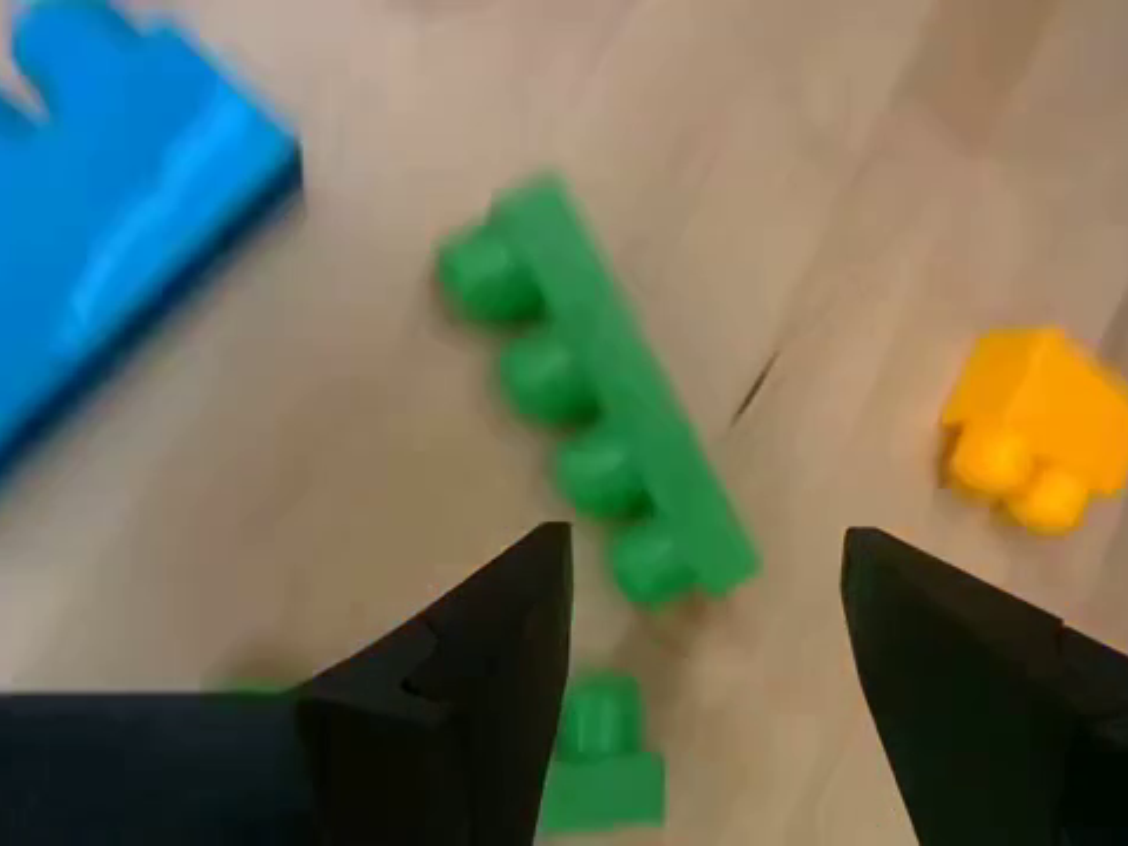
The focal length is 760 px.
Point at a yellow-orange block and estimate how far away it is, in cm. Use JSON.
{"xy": [1044, 414], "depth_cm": 26.2}
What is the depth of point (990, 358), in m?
0.278
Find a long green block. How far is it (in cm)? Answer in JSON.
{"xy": [522, 269], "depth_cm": 20.3}
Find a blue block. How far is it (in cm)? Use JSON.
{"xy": [92, 196], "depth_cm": 16.3}
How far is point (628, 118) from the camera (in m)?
0.236
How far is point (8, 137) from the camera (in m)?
0.160
